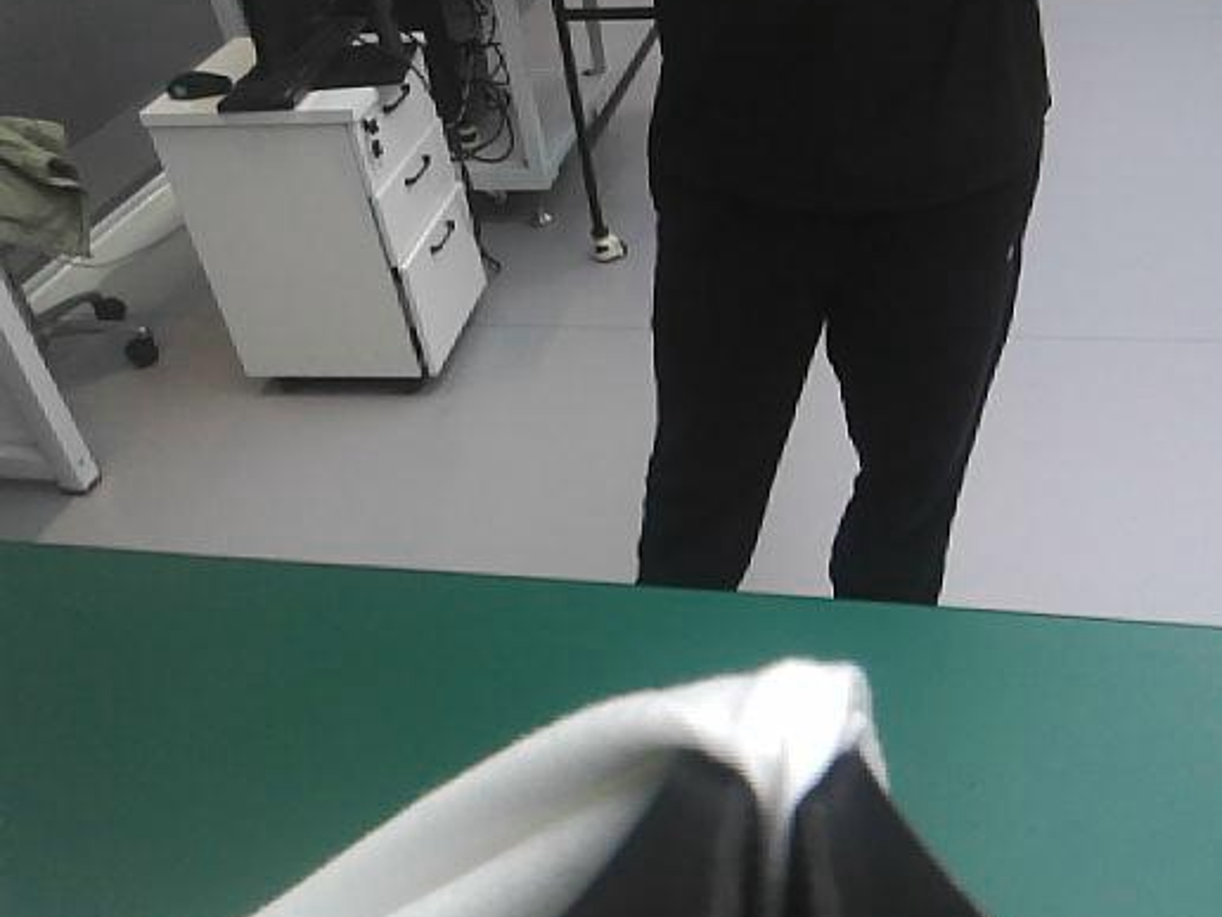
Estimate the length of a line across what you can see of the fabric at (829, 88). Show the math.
True size ≈ 34.8 cm
Edge pixels: (659, 88), (1047, 88)
Apparent size = 1047 − 659 = 388 px
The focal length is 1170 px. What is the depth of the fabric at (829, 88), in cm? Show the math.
Depth = focal length × true size ÷ apparent size = 1170 × 34.8 ÷ 388 = 104.9 cm
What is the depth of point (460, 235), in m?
2.492
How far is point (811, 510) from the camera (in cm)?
196.2
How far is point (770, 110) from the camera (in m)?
1.011
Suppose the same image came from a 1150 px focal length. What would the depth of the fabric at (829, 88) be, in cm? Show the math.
Depth = focal length × true size ÷ apparent size = 1150 × 34.8 ÷ 388 = 103.1 cm
